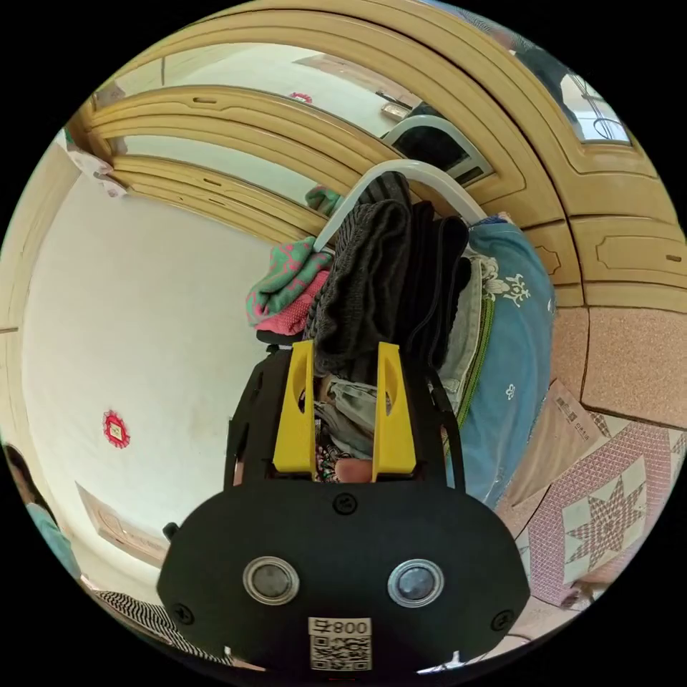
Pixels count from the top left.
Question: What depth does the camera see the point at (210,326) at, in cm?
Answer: 81.5 centimetres.

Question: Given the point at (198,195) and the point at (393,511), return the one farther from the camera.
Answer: The point at (198,195).

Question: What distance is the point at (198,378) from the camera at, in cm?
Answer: 80.1 centimetres.

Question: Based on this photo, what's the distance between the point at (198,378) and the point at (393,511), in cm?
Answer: 105.3 centimetres.

